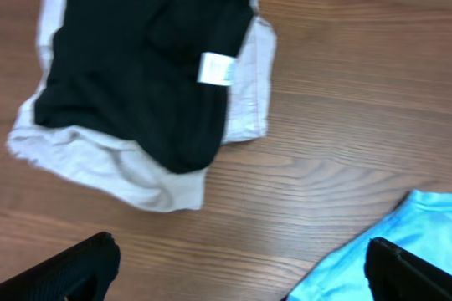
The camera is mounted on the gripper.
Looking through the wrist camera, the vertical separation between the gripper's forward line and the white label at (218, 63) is 0.04 metres up.
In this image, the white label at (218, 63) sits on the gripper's left.
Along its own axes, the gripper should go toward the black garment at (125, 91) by 0.11 metres to the left and 0.01 metres up.
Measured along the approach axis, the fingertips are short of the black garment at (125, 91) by 0.18 metres.
